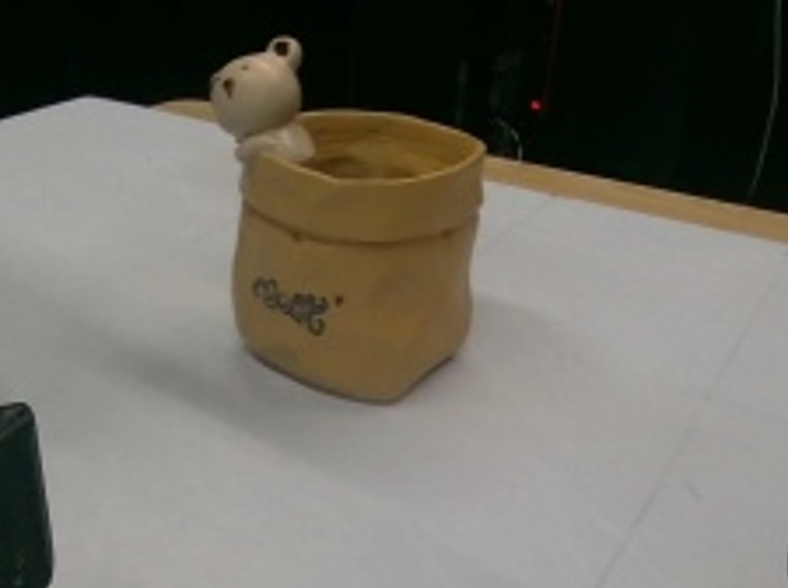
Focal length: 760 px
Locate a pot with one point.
column 358, row 253
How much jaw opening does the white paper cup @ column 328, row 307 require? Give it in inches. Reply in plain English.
I can't spot any white paper cup.
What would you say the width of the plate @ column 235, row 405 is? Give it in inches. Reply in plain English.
No plate in view, so I can't say.
